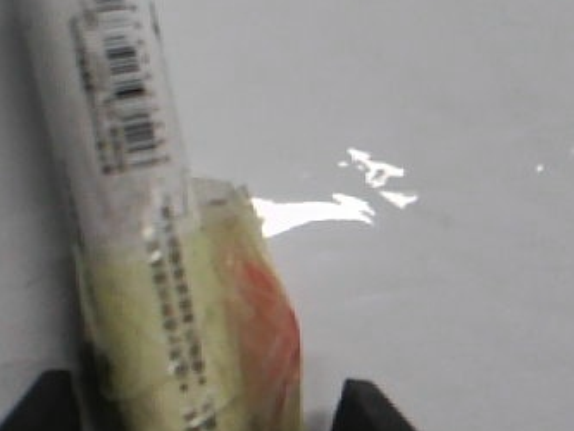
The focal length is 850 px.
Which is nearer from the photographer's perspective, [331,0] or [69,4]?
[69,4]

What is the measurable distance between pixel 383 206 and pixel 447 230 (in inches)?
0.44

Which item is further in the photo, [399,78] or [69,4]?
[399,78]

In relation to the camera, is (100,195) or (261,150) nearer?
(100,195)

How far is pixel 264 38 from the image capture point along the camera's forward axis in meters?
0.127

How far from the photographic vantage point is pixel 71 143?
97 millimetres

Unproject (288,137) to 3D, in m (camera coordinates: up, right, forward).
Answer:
(0.012, 0.000, 0.129)

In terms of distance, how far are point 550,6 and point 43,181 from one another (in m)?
0.084

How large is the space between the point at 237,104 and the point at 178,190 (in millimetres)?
31

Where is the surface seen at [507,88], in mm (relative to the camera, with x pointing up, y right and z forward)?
(20, 34, 138)

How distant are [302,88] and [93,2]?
0.043 metres

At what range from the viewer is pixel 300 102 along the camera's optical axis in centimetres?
12.9

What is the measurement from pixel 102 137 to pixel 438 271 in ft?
0.207

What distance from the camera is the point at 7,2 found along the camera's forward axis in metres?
0.117

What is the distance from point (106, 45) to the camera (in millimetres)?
94

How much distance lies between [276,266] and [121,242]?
0.037 m

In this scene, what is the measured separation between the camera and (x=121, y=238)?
97 millimetres

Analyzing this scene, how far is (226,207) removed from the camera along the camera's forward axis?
0.113 meters

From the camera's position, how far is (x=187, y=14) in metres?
0.124

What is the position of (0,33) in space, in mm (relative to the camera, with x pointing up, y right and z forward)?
(26, -40, 117)

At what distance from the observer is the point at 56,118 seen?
0.098 metres
